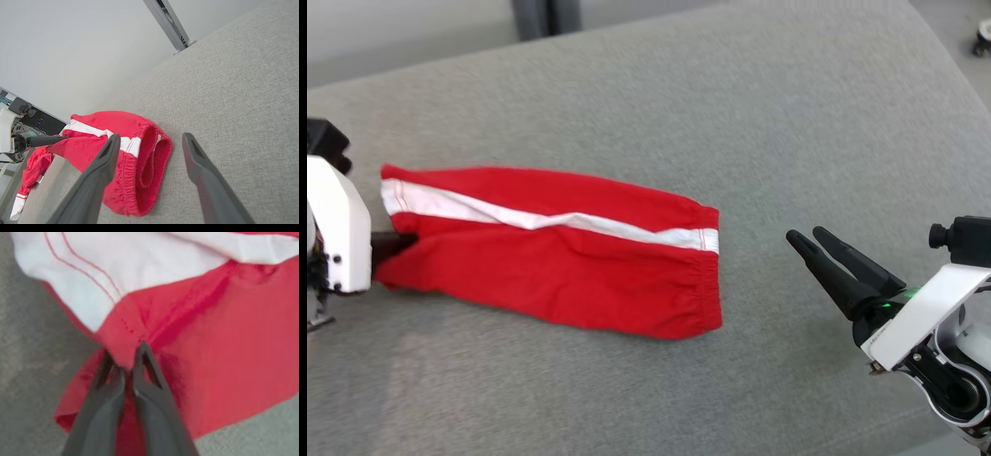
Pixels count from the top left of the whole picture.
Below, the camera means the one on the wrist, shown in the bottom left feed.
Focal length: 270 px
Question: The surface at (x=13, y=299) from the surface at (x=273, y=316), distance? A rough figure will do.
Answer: Around 0.17m, point to point.

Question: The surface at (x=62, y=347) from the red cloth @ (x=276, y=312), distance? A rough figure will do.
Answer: Roughly 0.15m in a straight line.

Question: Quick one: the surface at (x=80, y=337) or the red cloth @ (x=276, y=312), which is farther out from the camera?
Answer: It's the red cloth @ (x=276, y=312).

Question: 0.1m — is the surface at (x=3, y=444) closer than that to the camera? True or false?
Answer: false

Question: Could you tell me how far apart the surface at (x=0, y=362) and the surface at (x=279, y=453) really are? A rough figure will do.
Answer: ~0.21m

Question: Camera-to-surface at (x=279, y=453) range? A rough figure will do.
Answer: It's roughly 0.23m from the lens.

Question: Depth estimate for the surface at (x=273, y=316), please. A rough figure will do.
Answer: Around 0.19m.

